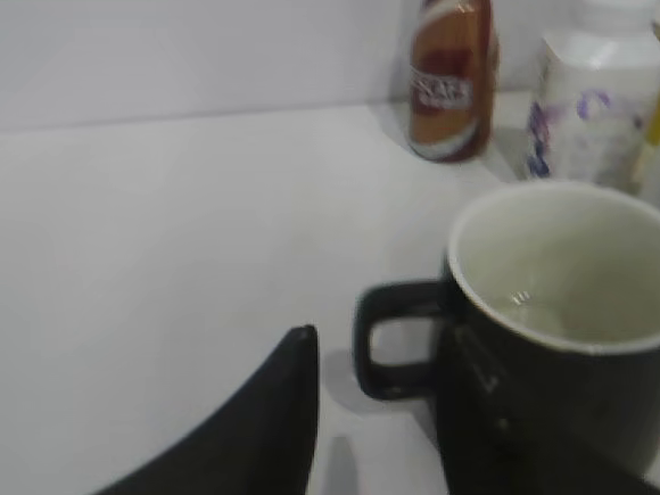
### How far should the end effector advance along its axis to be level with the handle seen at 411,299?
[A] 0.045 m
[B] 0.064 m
[B] 0.064 m

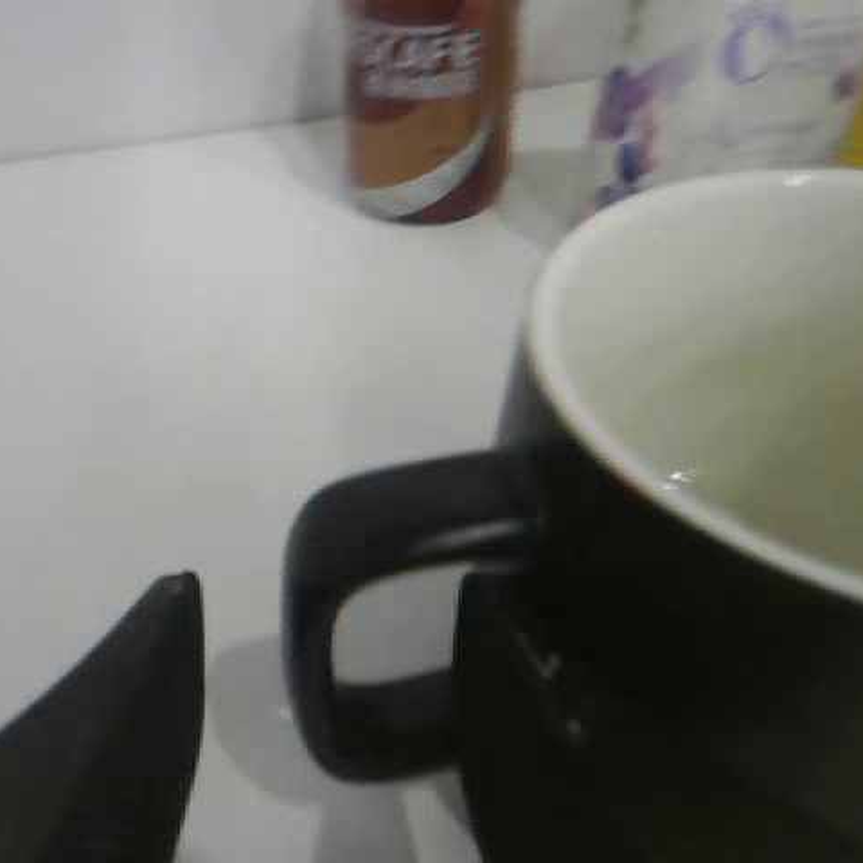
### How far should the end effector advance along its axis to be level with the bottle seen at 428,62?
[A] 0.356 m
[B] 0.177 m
[B] 0.177 m

